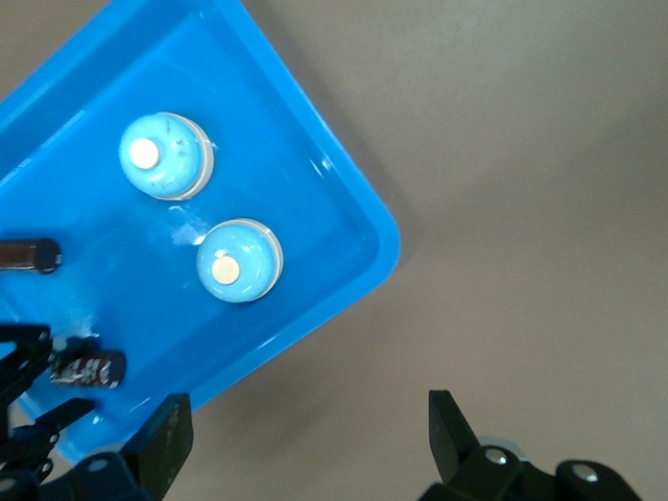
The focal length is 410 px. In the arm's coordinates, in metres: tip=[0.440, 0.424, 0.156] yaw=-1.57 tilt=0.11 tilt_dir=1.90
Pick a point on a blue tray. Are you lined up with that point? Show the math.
Blue tray: at (195, 60)
Going straight down, the gripper lands at: (338, 307)
Gap right in the picture ≈ -0.109 m
Gap up in the picture ≈ 0.182 m
Picture right, in the arm's axes = (cos(yaw), sin(yaw)) = (cos(-1.57), sin(-1.57)) = (0.001, -1.000)
Picture up, in the arm's axes = (-sin(yaw), cos(yaw)) = (1.000, 0.001)
Move = gap right · picture right + gap up · picture up = -0.109 · (0.001, -1.000) + 0.182 · (1.000, 0.001) = (0.182, 0.109) m
Goal = tip + move = (0.440, 0.424) + (0.182, 0.109) = (0.622, 0.533) m
Distance to move = √(0.182² + 0.109²) = 0.212 m
Lined up (within 0.02 m)? 0.212 ≥ 0.02, so no
